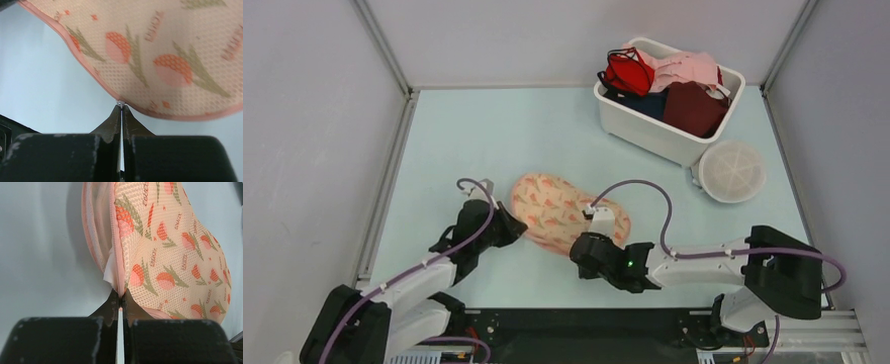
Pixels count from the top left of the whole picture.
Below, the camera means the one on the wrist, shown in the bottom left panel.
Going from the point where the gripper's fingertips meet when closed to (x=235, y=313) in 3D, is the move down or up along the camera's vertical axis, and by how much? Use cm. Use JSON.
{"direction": "down", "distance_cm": 10.6}

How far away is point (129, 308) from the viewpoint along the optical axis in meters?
0.093

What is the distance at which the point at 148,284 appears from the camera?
0.594ft

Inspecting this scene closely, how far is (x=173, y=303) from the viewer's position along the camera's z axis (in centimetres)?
20.4

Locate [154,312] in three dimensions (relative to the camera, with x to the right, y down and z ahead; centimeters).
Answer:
(4.0, 4.8, 18.1)

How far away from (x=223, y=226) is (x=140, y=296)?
1.039 feet

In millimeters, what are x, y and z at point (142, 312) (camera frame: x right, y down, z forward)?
(12, 23, 86)

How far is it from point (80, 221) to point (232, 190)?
41.3 cm

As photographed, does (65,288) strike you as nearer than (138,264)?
Yes

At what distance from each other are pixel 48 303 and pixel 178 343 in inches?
5.32

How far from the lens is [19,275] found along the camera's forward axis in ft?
0.410

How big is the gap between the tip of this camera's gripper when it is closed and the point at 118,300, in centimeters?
4.0

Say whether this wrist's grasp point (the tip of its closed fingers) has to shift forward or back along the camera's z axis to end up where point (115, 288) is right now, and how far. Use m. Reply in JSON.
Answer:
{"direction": "back", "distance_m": 0.029}

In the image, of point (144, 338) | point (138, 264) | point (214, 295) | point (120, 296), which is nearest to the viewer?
point (144, 338)

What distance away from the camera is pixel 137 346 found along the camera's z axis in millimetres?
33

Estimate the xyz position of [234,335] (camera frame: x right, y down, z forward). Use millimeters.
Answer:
(351, 193, 455)

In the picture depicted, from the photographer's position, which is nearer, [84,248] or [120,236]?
[120,236]

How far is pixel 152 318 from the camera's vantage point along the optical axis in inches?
3.27

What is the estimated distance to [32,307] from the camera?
0.432ft

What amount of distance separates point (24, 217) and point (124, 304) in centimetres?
11.0

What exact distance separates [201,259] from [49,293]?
0.762 ft

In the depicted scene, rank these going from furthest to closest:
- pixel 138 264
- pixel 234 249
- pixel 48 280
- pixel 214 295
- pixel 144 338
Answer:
pixel 234 249 > pixel 214 295 > pixel 138 264 > pixel 48 280 > pixel 144 338

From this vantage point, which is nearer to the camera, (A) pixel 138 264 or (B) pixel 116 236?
(B) pixel 116 236

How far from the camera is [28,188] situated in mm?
124

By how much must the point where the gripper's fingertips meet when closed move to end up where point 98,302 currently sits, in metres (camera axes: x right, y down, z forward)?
(-0.025, 0.016, 0.021)

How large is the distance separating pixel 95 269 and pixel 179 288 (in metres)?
0.125

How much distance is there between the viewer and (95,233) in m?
0.136
